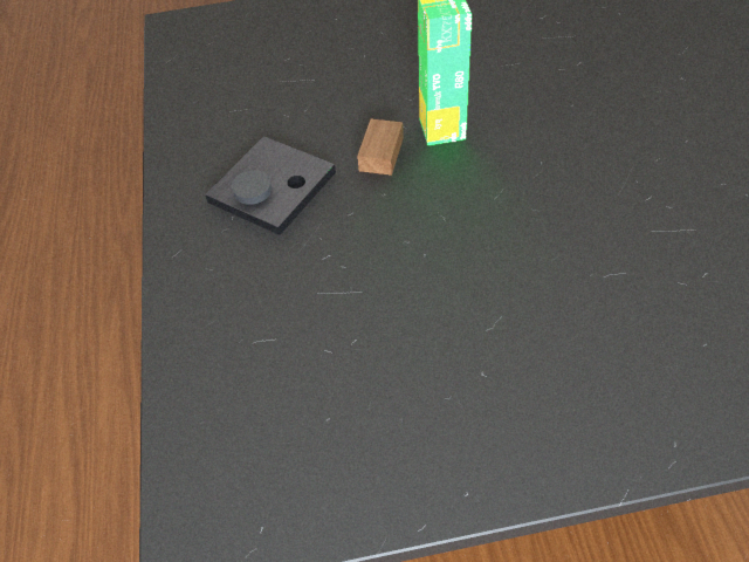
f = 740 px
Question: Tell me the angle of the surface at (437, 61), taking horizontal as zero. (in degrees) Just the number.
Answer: 90

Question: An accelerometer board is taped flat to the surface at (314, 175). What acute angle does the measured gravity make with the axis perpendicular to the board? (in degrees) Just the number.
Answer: 1

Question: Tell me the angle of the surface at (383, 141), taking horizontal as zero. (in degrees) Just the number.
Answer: 0

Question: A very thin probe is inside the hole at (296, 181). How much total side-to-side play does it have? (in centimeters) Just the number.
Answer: 2.3

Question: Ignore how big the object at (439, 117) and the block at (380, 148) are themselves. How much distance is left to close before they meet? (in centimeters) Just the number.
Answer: 2.8

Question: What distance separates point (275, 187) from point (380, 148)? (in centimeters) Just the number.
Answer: 14.3

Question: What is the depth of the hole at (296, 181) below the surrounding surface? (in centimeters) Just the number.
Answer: 1.4

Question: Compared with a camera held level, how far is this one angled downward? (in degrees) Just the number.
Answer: 52

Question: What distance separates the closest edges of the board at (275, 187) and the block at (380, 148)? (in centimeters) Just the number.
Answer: 3.0

